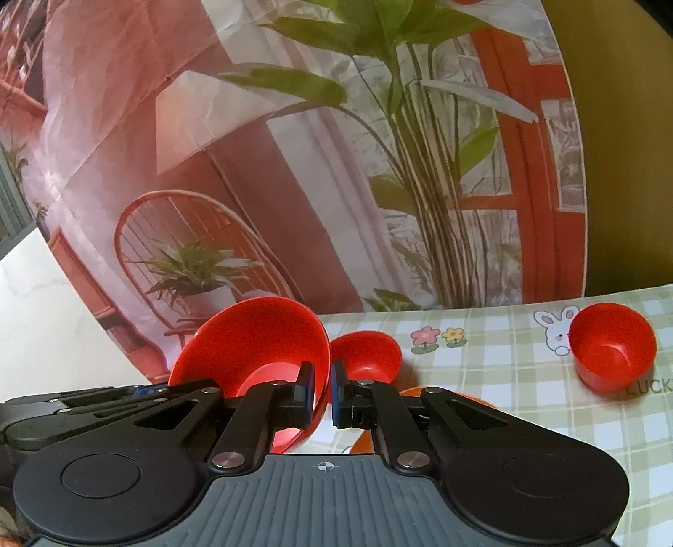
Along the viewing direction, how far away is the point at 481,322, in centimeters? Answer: 40.7
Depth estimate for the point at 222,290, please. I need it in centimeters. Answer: 65.9
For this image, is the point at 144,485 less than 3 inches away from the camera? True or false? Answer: true
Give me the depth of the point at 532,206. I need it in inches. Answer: 13.1
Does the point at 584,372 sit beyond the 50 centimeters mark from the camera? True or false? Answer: false
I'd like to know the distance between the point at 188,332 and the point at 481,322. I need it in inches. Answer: 28.2
